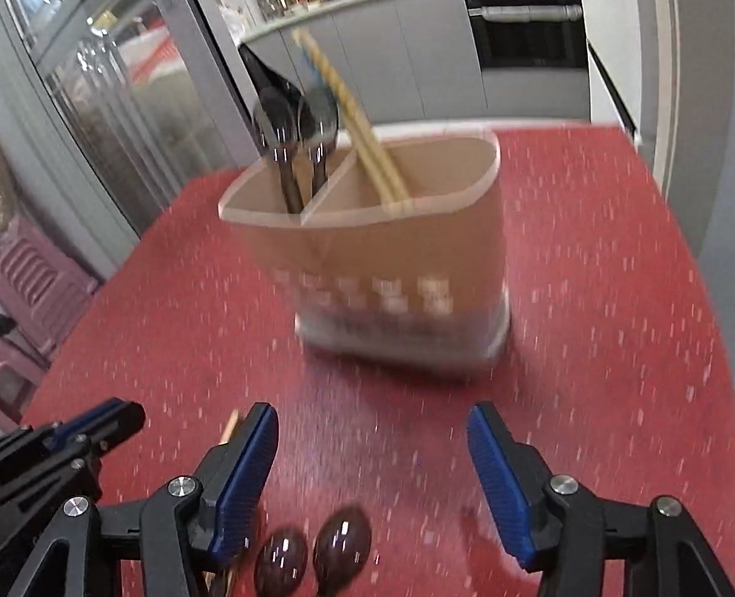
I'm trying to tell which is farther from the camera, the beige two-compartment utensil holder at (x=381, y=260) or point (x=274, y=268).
point (x=274, y=268)
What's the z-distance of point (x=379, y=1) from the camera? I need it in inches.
58.4
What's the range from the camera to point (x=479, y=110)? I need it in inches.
69.3
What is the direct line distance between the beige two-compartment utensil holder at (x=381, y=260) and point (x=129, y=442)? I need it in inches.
11.2
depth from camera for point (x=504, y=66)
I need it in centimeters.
152.1
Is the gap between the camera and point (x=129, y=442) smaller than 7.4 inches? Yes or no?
No
